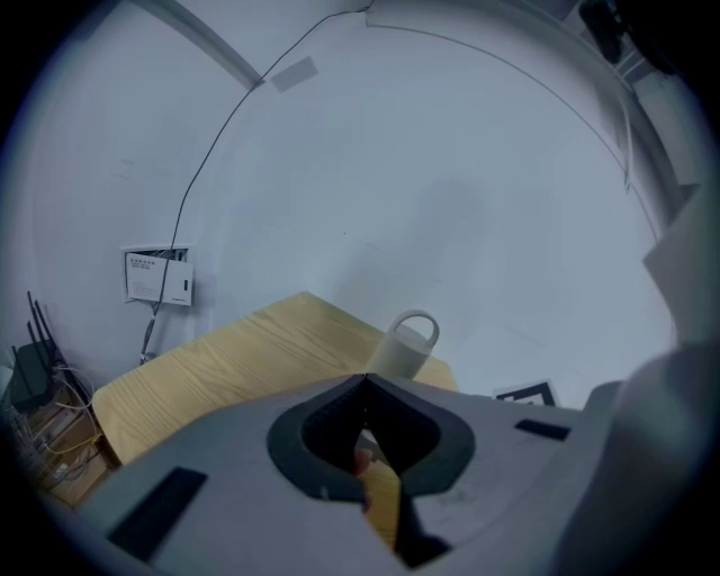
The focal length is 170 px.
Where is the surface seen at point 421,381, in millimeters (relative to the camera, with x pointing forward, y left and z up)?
(401, -158, -248)

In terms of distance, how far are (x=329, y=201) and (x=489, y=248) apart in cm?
54.4

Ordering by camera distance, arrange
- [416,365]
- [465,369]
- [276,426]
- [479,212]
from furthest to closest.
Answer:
[465,369], [479,212], [416,365], [276,426]

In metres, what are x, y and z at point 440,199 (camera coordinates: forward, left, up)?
(0.459, -0.242, 0.272)

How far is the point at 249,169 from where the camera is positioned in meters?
0.539

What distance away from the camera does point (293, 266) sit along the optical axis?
1.938 feet

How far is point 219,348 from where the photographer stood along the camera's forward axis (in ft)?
0.763

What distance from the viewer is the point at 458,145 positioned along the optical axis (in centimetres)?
40.7

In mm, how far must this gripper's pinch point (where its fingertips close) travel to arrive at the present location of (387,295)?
449

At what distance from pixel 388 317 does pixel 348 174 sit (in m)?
0.495

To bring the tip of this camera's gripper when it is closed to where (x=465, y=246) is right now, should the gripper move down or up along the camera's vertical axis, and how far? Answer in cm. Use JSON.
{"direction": "up", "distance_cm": 18.2}

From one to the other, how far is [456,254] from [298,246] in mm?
527

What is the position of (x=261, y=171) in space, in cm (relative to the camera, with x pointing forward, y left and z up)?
(53.5, 39.4, 46.2)

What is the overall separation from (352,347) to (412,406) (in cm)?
37.2

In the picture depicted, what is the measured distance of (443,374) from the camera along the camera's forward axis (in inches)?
19.20

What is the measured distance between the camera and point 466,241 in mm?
469

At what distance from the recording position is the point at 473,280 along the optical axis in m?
0.489

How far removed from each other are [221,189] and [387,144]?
725 millimetres

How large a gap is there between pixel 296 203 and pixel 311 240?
0.485 ft

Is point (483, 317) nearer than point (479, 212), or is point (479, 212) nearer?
point (479, 212)

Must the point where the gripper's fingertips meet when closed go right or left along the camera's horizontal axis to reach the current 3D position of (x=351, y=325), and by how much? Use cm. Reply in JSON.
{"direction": "left", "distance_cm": 3.9}

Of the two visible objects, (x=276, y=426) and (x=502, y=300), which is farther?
(x=502, y=300)

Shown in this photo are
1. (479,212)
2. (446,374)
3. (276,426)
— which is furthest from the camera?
(446,374)

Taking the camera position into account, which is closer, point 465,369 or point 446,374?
point 446,374

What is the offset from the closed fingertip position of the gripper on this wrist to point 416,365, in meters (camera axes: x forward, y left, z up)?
(0.058, -0.051, -0.029)

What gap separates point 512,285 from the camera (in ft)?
1.517

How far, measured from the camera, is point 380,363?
0.181m
